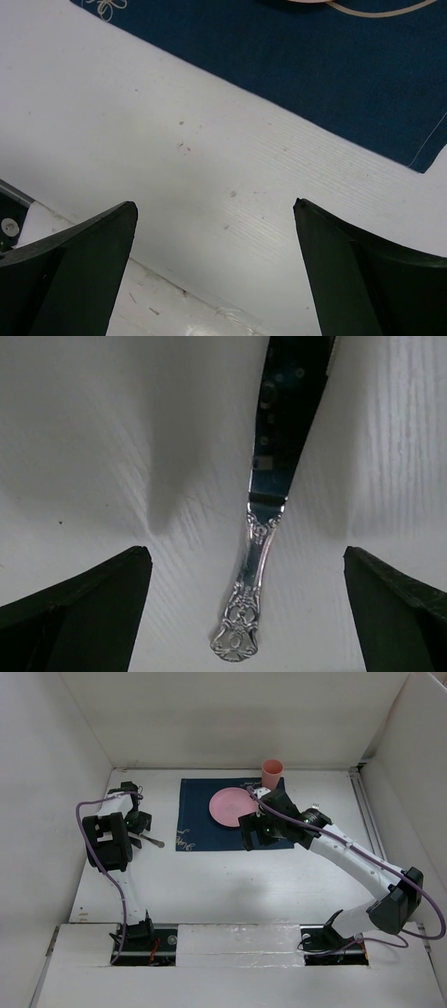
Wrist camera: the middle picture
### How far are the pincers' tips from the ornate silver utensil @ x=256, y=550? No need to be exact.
1 cm

